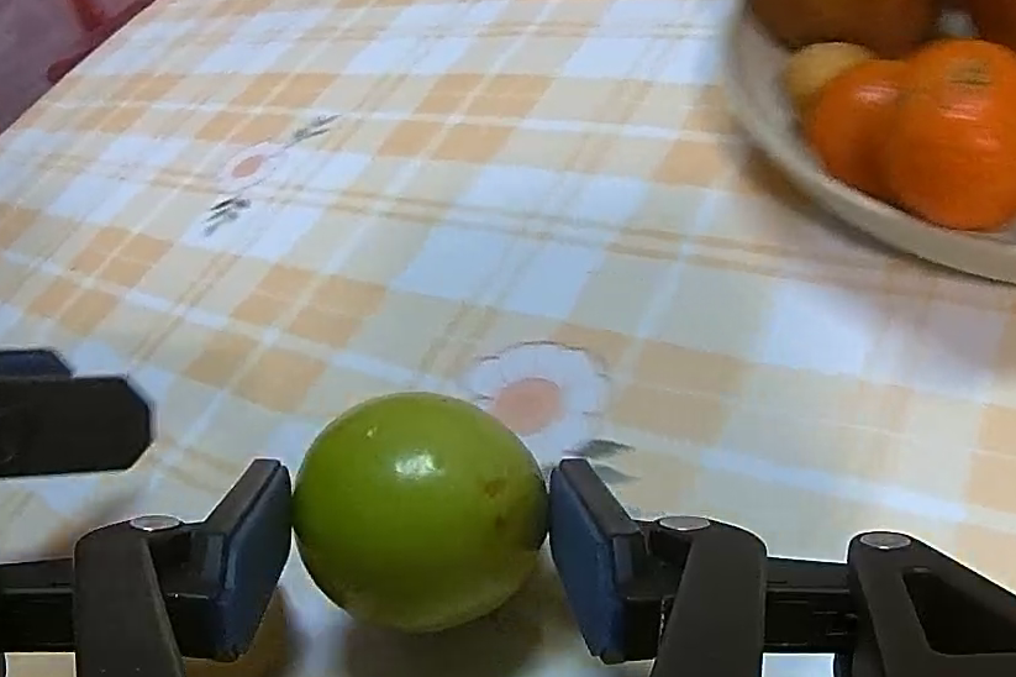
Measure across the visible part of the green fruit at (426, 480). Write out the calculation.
Actual span ≈ 3.8 cm
Opposite edges: (395, 627), (444, 397)
Span in the image = sqrt((444 - 395)^2 + (627 - 397)^2) = 235 px
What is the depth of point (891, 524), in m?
0.153
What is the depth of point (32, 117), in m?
0.499
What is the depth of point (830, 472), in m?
0.167
